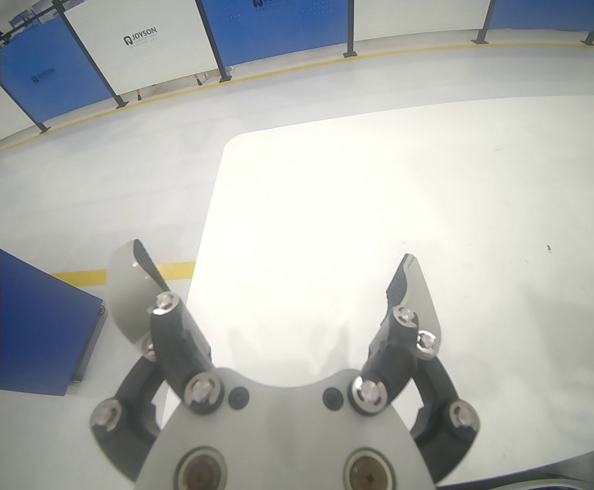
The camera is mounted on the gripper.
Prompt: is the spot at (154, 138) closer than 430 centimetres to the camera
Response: yes

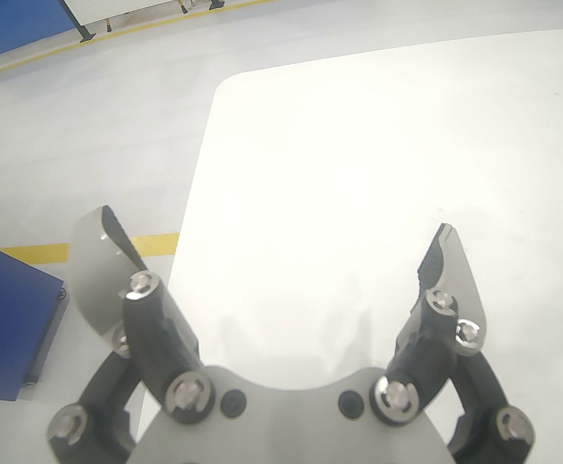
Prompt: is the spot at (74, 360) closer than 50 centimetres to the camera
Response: no

